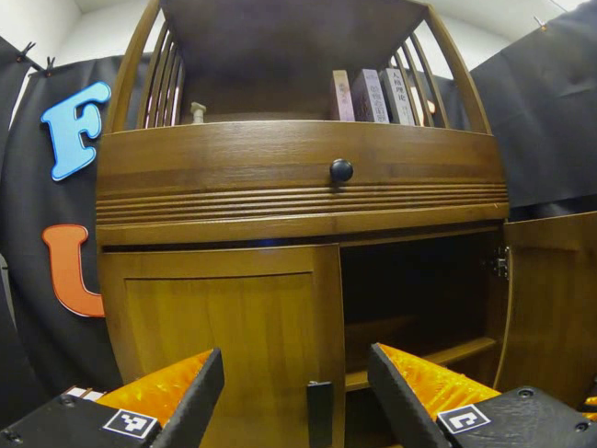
[request] whats closer to the camera the point at (521, 57) or the point at (223, 349)
Use a full sentence.
[reply] In this photo, of the point at (521, 57) and the point at (223, 349), the one closer to the camera is the point at (223, 349).
[request] whats closer to the camera the point at (476, 162) or the point at (458, 116)
Use a full sentence.
[reply] In this photo, of the point at (476, 162) and the point at (458, 116), the one closer to the camera is the point at (476, 162).
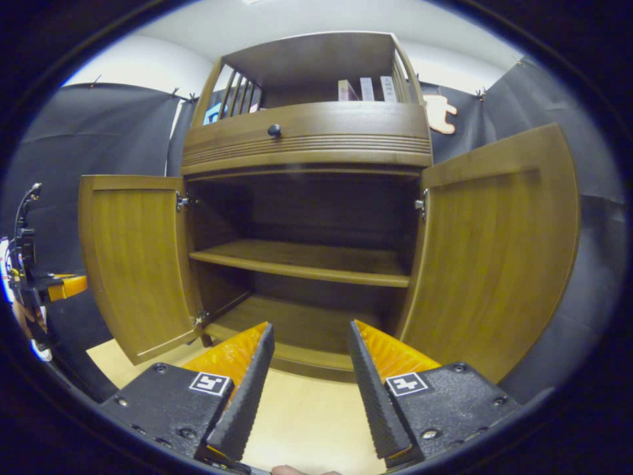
[request] whats closer to the camera the point at (366, 130) or the point at (436, 161)
Use a full sentence.
[reply] In this photo, of the point at (366, 130) and the point at (436, 161), the one closer to the camera is the point at (366, 130).
[request] whats closer to the camera the point at (254, 159) or the point at (324, 86)
Use a full sentence.
[reply] In this photo, of the point at (254, 159) and the point at (324, 86), the one closer to the camera is the point at (254, 159).
